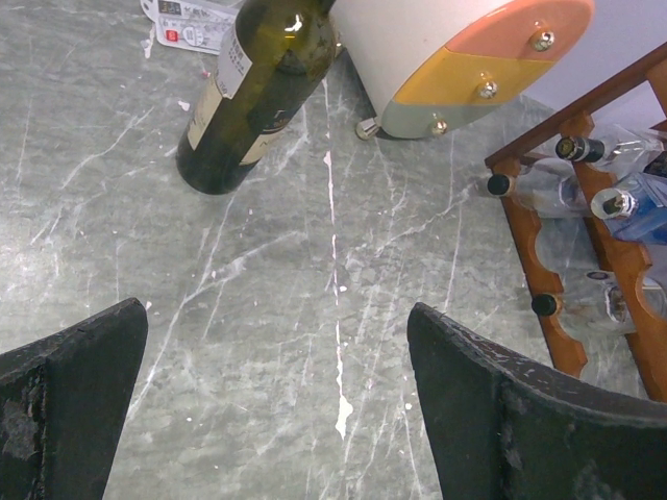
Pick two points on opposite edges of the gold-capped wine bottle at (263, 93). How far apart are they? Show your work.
Real size: about 6.6 cm
Endpoints: (217, 68), (296, 112)
Apparent size = sqrt((296 - 217)^2 + (112 - 68)^2) = 90 px
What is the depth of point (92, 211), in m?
0.395
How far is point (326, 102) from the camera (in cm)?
58.5
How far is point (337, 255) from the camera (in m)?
0.504
